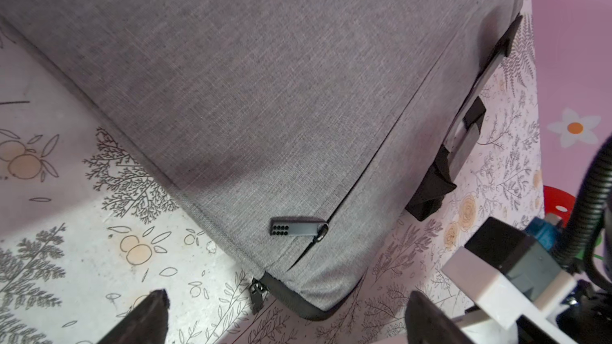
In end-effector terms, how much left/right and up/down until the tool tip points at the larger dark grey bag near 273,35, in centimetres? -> 1 left, then 7 up
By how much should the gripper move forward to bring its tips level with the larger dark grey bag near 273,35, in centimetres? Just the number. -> 7
